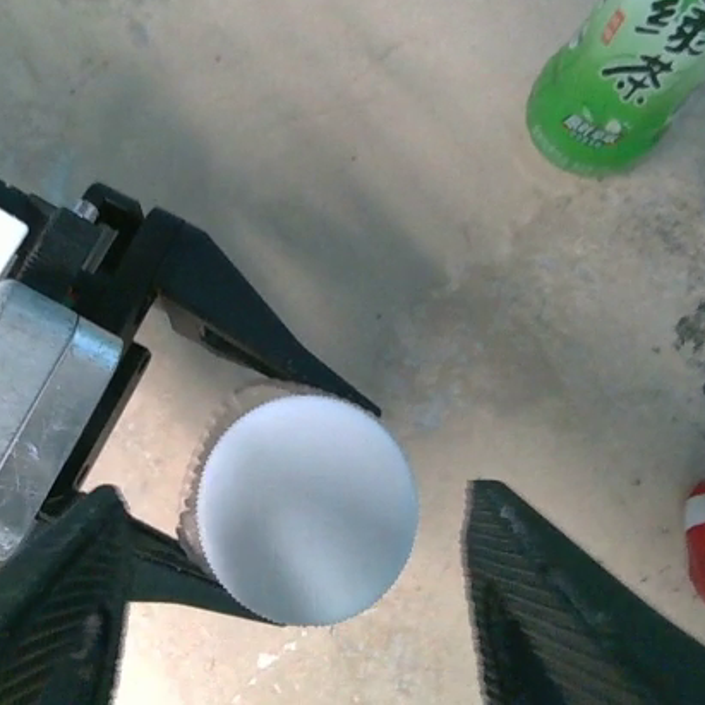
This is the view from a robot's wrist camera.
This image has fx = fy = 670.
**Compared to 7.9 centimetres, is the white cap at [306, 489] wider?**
No.

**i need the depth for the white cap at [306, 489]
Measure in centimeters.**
Around 11.3 centimetres.

